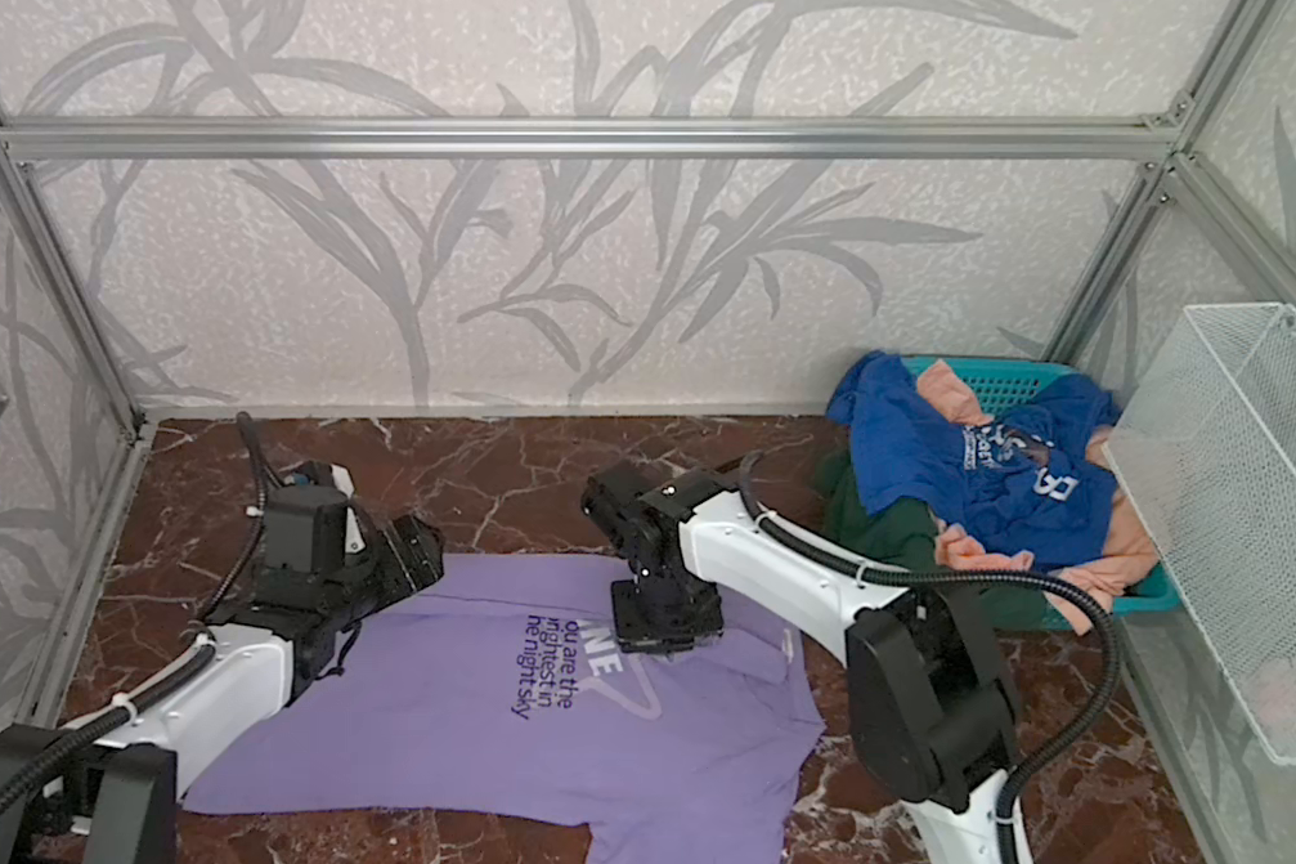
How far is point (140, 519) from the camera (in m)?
1.14
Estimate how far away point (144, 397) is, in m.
1.25
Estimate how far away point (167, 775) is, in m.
0.48
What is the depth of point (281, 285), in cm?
113.1
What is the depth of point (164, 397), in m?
1.26
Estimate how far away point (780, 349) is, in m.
1.22
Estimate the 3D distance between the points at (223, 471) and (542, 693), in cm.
50.5
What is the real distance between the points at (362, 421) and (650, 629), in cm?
52.4
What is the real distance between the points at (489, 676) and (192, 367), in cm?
58.4
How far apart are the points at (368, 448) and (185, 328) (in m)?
0.27
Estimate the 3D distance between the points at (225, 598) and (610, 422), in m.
0.64
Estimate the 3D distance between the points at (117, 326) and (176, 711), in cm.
77.6
